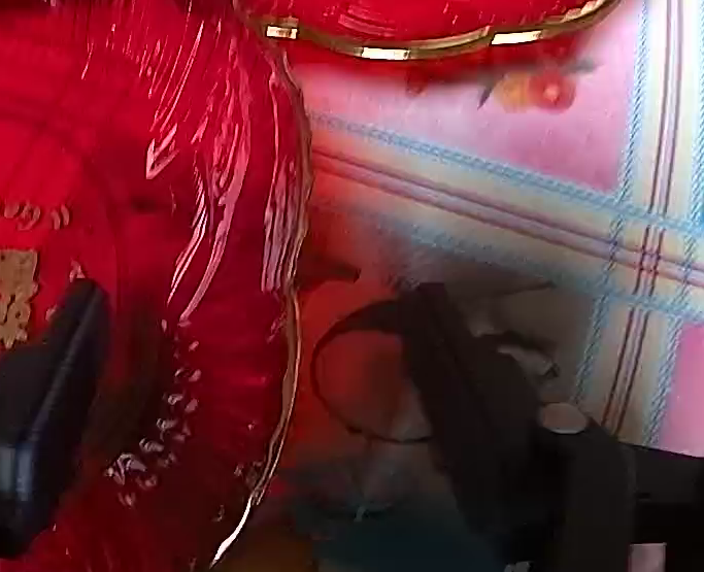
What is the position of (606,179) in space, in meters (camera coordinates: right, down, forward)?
(0.060, -0.022, 0.138)

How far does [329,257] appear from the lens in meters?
0.137

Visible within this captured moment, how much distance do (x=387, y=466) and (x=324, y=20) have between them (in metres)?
0.109

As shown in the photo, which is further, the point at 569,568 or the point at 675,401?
the point at 675,401

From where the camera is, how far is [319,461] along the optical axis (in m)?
0.126

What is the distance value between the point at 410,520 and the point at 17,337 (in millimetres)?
95

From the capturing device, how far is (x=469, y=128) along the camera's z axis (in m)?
0.143

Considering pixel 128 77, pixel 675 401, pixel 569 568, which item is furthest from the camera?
pixel 128 77

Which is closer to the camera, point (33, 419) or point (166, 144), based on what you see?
point (33, 419)

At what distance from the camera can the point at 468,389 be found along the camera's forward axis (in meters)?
0.089

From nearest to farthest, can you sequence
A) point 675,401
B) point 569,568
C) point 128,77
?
1. point 569,568
2. point 675,401
3. point 128,77

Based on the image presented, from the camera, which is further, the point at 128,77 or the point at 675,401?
the point at 128,77

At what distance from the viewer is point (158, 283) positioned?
0.445ft

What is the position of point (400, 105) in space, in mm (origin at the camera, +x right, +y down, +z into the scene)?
(12, -42, 146)

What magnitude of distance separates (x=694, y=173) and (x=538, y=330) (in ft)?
0.183

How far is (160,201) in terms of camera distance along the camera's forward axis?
0.141 meters

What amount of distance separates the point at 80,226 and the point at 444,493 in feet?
0.332

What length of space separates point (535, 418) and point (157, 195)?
0.326 feet

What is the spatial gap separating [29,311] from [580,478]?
4.73 inches

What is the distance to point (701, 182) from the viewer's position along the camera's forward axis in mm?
136

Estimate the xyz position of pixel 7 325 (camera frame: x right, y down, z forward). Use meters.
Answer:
(-0.079, 0.012, 0.133)

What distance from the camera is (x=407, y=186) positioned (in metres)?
0.140

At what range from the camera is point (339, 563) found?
120 mm
